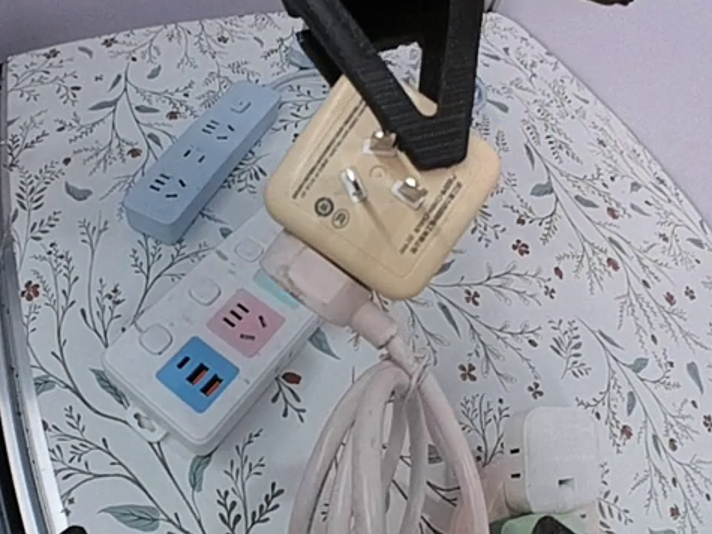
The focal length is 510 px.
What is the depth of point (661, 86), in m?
0.496
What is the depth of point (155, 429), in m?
0.273
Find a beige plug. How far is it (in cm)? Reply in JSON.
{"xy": [347, 192], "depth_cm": 14.4}
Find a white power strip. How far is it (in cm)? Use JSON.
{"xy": [200, 357], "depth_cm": 27.4}
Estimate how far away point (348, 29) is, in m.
0.126
